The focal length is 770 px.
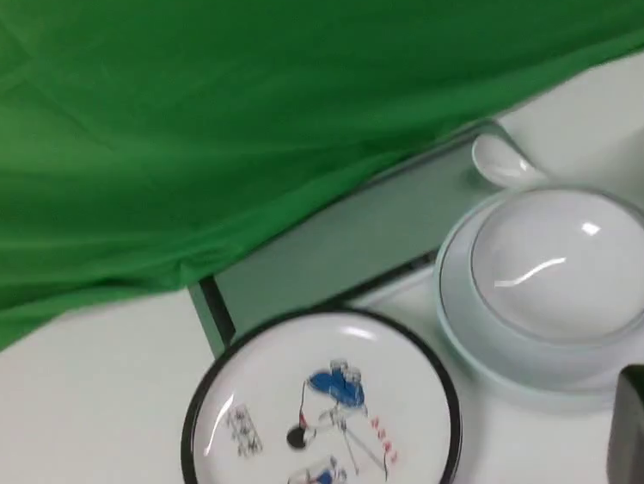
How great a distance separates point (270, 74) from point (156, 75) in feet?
0.26

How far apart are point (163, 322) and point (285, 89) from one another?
8.18 inches

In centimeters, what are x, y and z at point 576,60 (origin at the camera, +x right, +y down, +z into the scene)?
(22.3, -15.9, 66.6)

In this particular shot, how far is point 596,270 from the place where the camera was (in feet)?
1.86

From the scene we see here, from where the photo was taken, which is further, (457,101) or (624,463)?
(457,101)

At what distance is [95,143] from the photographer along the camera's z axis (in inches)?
21.22

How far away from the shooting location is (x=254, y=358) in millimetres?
571

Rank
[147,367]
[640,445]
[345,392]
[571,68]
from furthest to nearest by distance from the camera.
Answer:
[571,68] → [147,367] → [345,392] → [640,445]

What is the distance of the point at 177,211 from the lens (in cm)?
61.7

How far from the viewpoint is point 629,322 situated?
20.83 inches

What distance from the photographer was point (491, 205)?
593 millimetres

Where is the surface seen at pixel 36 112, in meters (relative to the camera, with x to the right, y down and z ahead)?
(-0.181, -0.083, 0.507)

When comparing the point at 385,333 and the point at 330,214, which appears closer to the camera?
the point at 385,333

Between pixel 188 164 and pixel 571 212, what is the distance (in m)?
0.29

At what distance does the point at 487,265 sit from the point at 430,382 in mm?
94

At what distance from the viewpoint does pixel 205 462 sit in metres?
0.54

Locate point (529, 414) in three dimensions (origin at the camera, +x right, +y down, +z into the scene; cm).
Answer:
(14.1, 11.8, 52.5)

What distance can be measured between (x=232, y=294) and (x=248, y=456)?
0.13m

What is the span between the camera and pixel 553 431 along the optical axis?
517mm

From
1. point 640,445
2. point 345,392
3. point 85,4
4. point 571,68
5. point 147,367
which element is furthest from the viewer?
point 571,68

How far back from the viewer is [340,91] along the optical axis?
58.9 centimetres

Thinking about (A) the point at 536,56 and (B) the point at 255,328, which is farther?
(A) the point at 536,56

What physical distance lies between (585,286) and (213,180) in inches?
11.51
